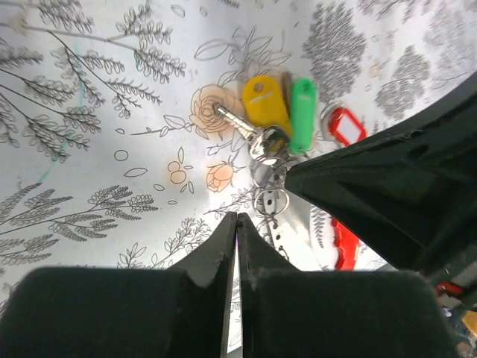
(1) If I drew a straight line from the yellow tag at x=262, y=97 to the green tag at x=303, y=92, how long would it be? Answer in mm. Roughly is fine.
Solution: My estimate is 34 millimetres.
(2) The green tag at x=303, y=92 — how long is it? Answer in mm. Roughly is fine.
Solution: Roughly 48 millimetres.
